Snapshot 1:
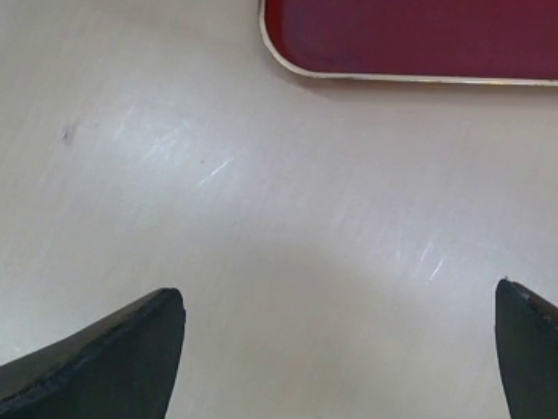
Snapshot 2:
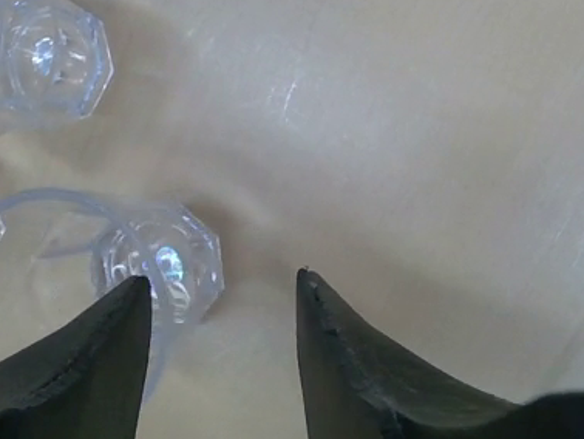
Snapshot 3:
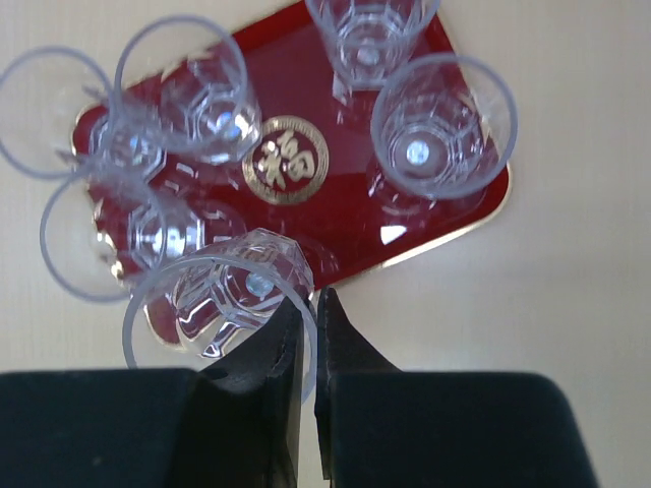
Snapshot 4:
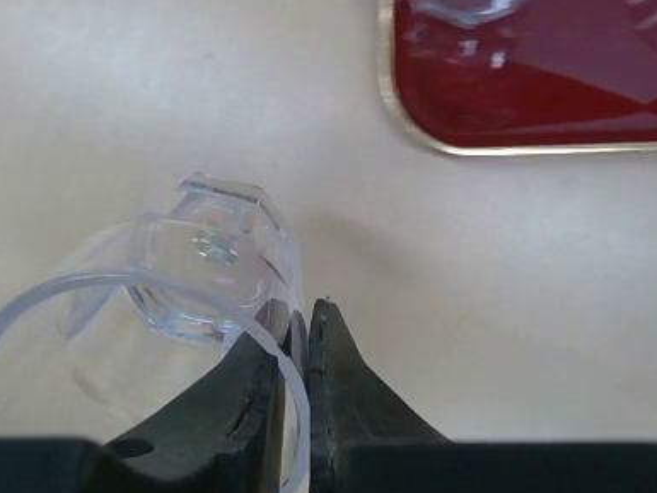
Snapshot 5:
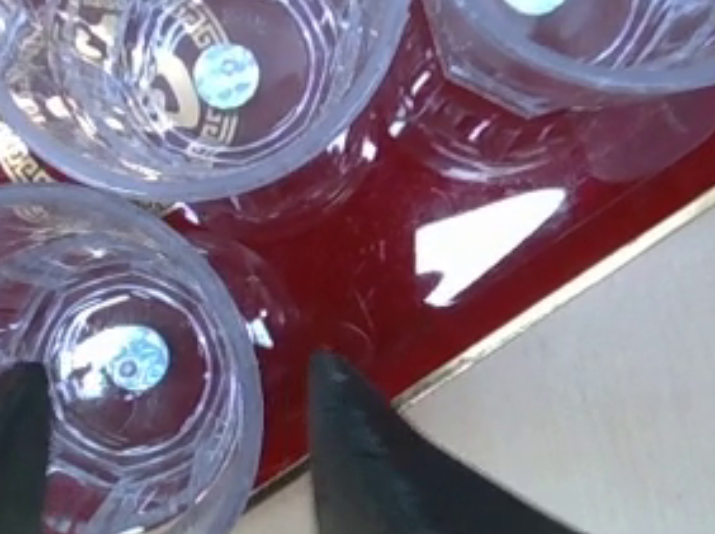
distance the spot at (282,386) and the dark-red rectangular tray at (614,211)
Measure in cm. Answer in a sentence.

It's about 7.3 cm.

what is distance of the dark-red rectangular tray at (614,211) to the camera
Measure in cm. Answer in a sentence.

The depth is 20.3 cm.

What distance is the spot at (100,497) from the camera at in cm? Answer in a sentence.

It's roughly 19.7 cm from the lens.

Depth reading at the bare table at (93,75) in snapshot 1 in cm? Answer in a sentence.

The depth is 31.2 cm.

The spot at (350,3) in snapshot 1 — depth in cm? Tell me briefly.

Roughly 29.8 cm from the viewpoint.

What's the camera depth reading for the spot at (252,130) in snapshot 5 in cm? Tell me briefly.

Looks like 20.4 cm.

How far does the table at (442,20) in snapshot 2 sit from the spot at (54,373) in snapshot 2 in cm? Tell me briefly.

roughly 15.3 cm

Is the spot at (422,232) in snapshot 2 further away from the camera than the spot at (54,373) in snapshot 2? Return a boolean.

true

